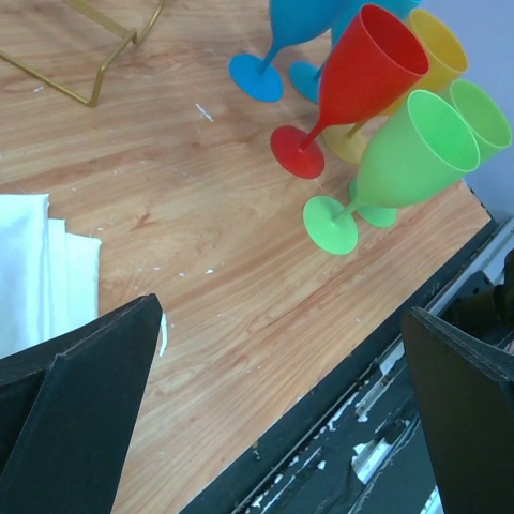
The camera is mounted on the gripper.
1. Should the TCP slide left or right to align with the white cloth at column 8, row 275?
Left
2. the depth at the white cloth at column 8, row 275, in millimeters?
268 mm
